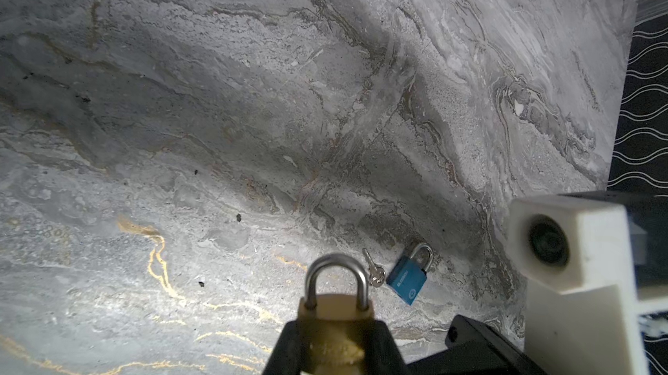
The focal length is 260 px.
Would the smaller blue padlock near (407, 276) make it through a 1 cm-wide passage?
No.

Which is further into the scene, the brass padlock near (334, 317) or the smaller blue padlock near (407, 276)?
Probably the smaller blue padlock.

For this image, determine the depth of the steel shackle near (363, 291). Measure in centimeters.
Somewhere near 9.0 cm.

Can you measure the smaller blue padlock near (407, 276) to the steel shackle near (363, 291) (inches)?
Close to 8.0 in.

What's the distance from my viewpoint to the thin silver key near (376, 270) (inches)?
Maybe 10.8 in.

